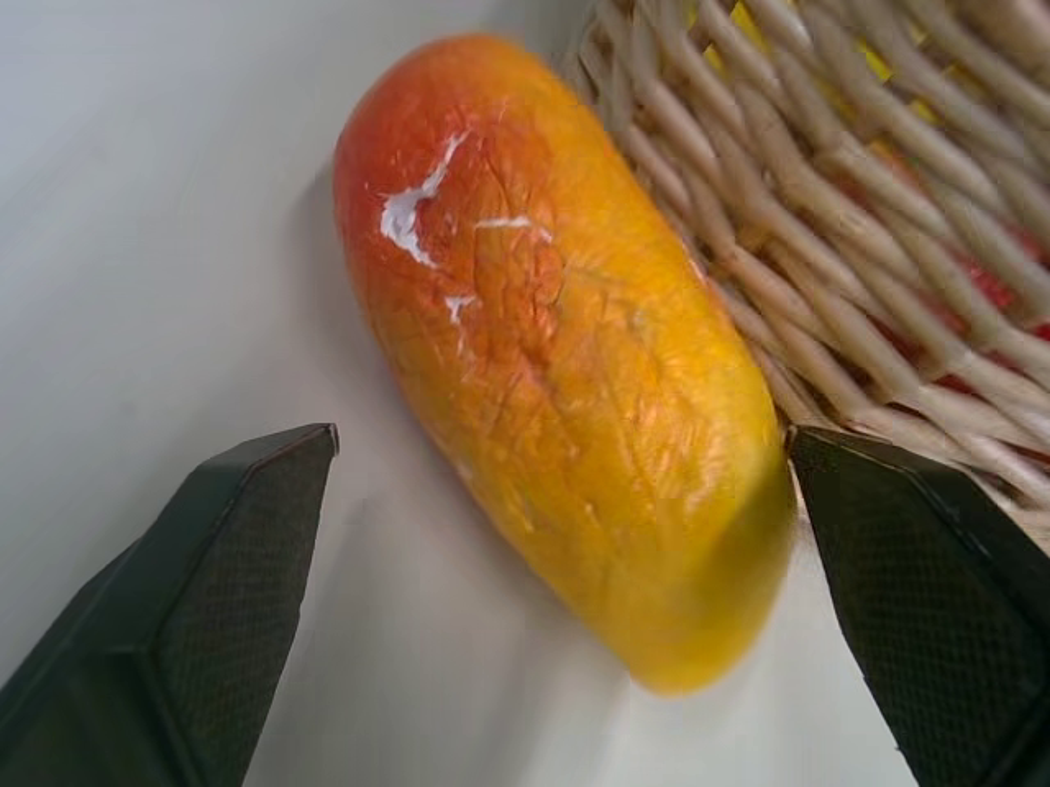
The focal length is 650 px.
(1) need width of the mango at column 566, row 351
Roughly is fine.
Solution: 5 cm
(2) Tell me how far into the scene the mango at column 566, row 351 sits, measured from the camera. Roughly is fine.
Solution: 9 cm
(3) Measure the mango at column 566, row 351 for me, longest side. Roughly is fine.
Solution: 10 cm
